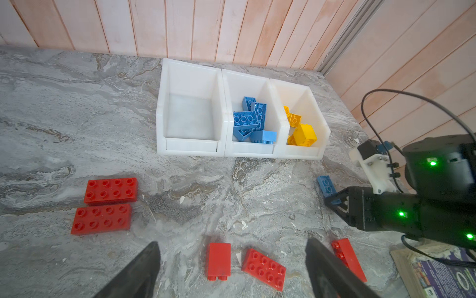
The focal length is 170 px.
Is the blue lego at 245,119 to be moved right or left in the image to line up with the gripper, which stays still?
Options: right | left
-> left
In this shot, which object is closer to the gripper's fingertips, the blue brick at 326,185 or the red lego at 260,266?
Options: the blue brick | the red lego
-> the red lego
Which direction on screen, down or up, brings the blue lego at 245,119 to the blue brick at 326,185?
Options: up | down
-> down
